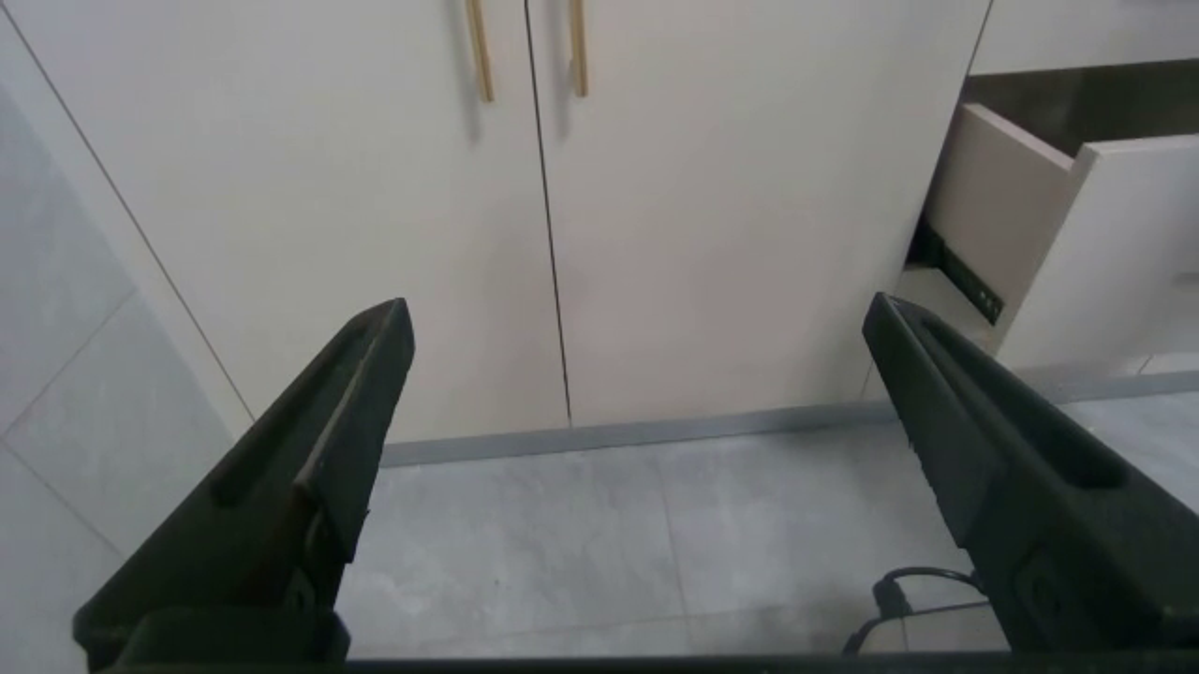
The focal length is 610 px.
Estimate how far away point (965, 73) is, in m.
0.575
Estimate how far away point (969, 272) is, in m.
0.640
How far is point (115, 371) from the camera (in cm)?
57.7
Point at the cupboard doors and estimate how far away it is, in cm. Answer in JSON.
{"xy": [561, 188], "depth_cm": 61.2}
